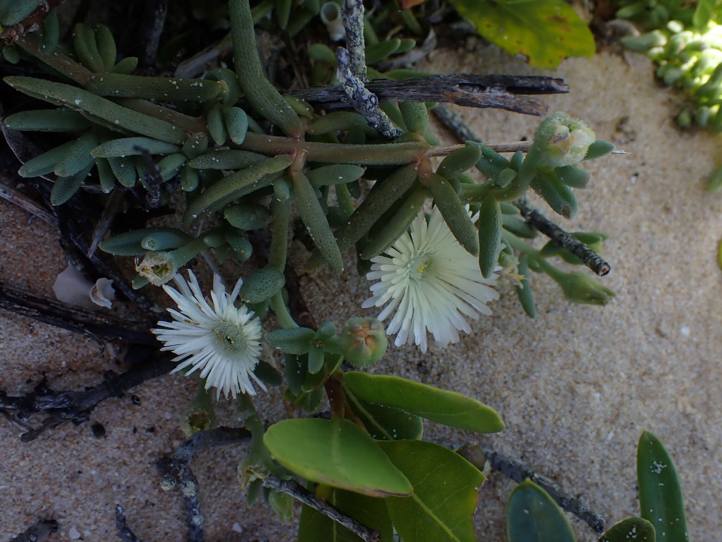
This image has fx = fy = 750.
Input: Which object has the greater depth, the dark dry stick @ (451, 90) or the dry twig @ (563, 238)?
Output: the dry twig
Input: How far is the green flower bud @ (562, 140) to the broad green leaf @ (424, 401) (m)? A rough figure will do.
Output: about 0.04 m
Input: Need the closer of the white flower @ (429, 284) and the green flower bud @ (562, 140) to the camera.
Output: the green flower bud
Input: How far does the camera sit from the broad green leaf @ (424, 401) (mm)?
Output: about 114 mm
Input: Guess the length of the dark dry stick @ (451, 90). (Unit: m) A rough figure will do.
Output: about 0.05 m
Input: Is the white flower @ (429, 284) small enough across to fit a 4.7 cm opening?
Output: yep
